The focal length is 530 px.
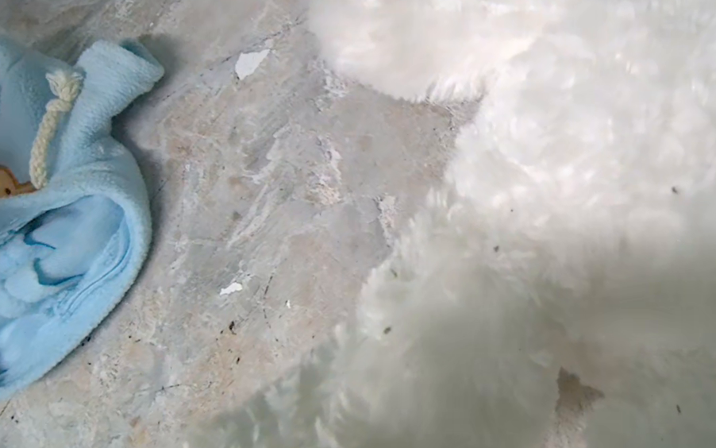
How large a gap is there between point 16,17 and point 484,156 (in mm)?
370

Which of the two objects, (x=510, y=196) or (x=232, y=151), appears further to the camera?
(x=232, y=151)

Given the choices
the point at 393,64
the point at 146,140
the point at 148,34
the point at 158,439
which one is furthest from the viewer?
the point at 148,34

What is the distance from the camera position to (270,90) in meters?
0.297

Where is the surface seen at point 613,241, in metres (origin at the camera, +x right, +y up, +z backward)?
(0.076, -0.005, -0.147)

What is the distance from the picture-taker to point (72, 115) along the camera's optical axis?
32.4 centimetres

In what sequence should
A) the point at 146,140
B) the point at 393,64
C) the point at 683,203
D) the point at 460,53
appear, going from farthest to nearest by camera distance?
the point at 146,140, the point at 393,64, the point at 460,53, the point at 683,203

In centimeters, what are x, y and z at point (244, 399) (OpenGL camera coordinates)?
(-4.4, -7.0, -25.6)

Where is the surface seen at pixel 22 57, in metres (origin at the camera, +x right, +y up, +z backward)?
(-0.170, 0.085, -0.347)

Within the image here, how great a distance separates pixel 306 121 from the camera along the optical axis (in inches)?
11.03

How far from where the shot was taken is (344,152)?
0.866 feet

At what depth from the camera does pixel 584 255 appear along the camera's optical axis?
5.92 inches

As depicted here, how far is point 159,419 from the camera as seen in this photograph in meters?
0.276

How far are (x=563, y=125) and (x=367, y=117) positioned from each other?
12.6 centimetres

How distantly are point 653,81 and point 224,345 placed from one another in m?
0.211

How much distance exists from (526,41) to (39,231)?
255mm

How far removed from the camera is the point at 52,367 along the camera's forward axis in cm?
30.6

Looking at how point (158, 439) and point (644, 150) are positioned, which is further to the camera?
point (158, 439)

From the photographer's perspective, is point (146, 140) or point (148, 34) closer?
point (146, 140)

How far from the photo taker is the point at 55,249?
31.2 cm

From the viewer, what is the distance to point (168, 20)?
348 millimetres

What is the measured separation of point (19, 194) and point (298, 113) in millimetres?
144

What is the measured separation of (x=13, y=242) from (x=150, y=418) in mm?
110
